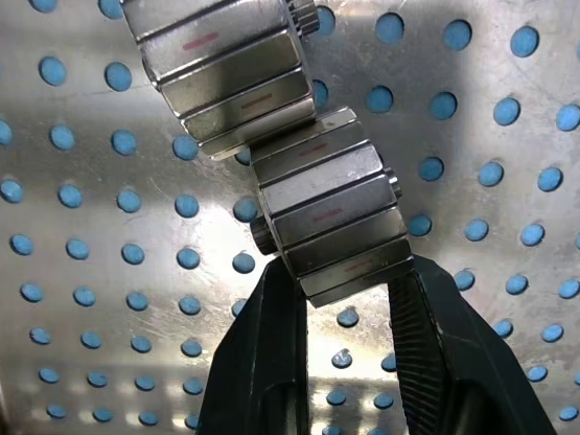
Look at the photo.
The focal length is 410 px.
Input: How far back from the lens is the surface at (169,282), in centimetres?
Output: Around 12.6 centimetres.
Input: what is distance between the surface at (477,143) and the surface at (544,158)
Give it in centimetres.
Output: Roughly 2.0 centimetres.
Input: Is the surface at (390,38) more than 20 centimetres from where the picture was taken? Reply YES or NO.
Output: NO
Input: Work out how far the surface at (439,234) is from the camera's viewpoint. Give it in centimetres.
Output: Around 12.0 centimetres.
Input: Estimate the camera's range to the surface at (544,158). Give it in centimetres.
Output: Maybe 11.1 centimetres.
